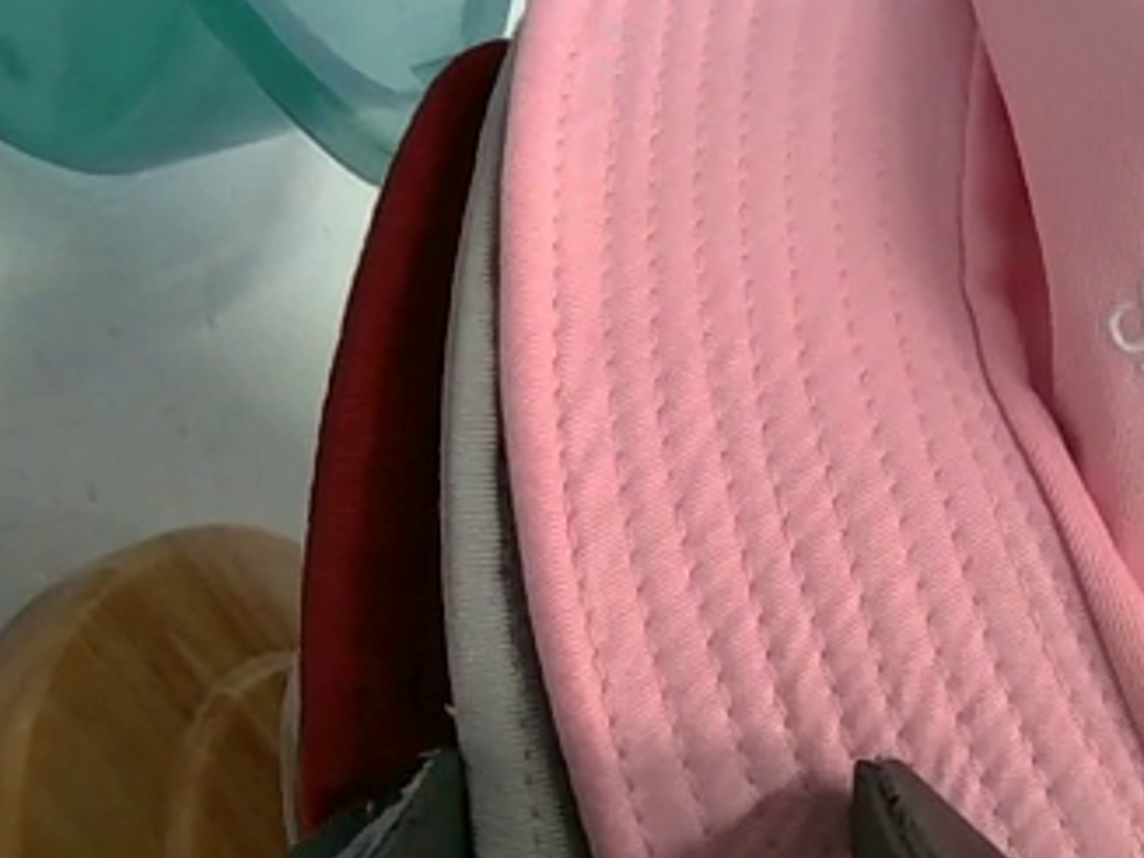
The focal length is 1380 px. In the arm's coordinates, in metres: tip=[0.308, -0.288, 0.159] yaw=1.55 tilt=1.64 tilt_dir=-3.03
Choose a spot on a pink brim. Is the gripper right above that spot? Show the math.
Pink brim: pixel (757, 642)
Where the gripper would land: (667, 779)
Offset right in the picture ≈ -0.003 m
Offset up in the picture ≈ 0.012 m
Picture right, in the arm's axes = (cos(yaw), sin(yaw)) = (cos(1.55), sin(1.55)) = (0.021, 1.000)
Picture up, in the arm's axes = (-sin(yaw), cos(yaw)) = (-1.000, 0.021)
Move = offset right · picture right + offset up · picture up = -0.003 · (0.021, 1.000) + 0.012 · (-1.000, 0.021) = (-0.012, -0.003) m
Goal = tip + move = (0.308, -0.288) + (-0.012, -0.003) = (0.296, -0.291) m
Distance to move = √((-0.012)² + (-0.003)²) = 0.012 m
Lined up (within 0.02 m)? 0.012 < 0.02, so yes
